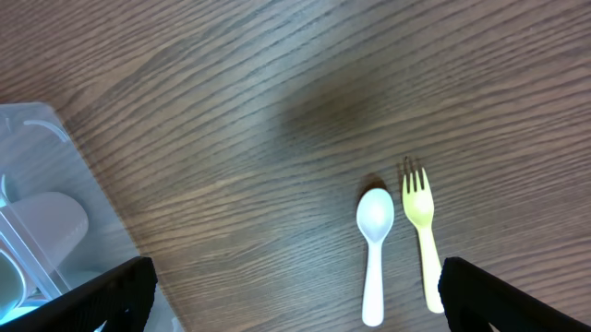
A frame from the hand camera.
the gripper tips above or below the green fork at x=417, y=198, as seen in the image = below
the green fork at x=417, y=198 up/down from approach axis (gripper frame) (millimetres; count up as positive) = -63
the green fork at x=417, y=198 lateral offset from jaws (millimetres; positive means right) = 107
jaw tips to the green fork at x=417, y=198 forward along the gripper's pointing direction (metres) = 0.152
